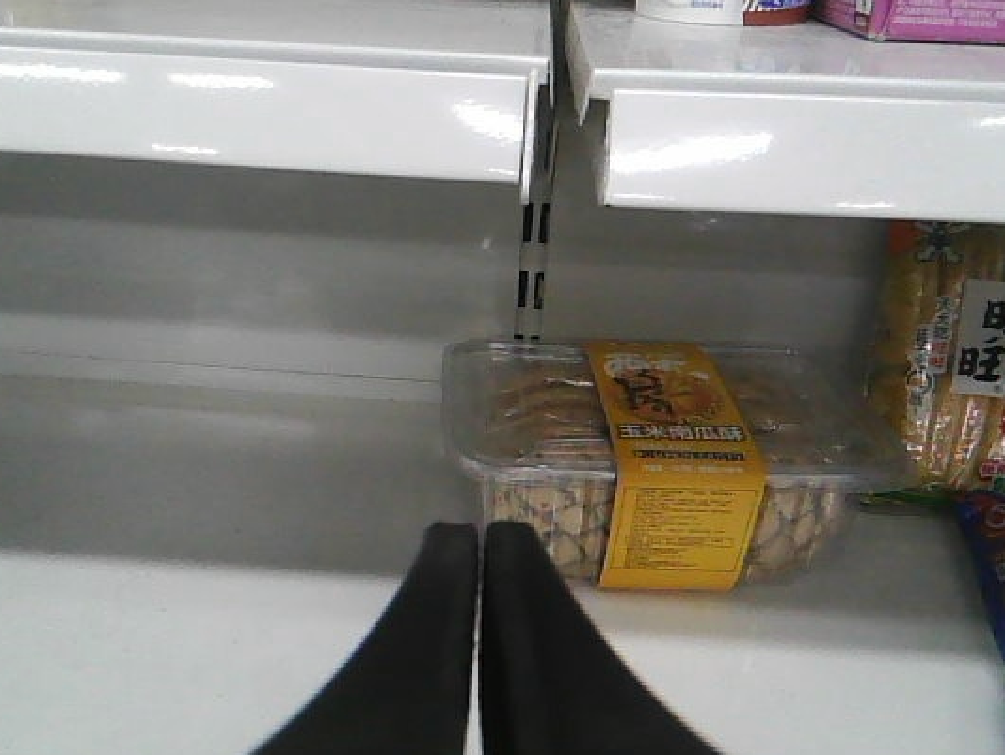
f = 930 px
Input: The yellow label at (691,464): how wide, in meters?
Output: Around 0.072 m, I'd say.
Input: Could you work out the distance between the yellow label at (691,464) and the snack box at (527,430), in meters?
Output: approx 0.087 m
